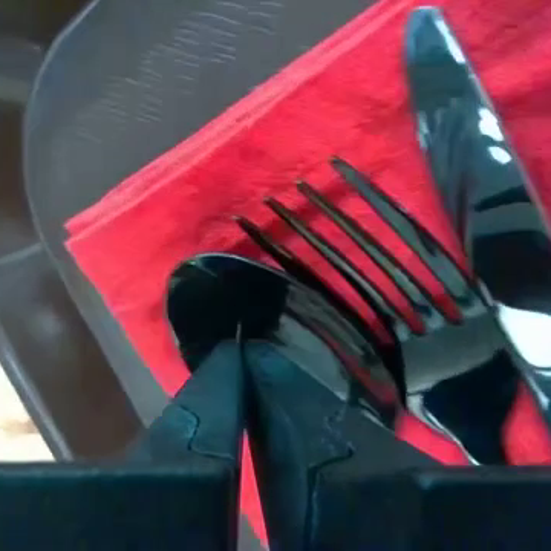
Which way, and how far, should the hand shift sideways to be centered on the fork near x=368, y=251? Right by 21 mm.
In the picture from the camera on the wrist, what's the up/down difference between the spoon near x=218, y=291 and the gripper's direction line? Up by 17 mm.
The knife near x=476, y=169 right of the gripper? Return a boolean. True
To line the tool tip up with the fork near x=368, y=251, do you move up or down in the image? Up.
How much left-right adjustment before the fingers are lined up with the red napkin near x=215, y=182? Left by 8 mm.
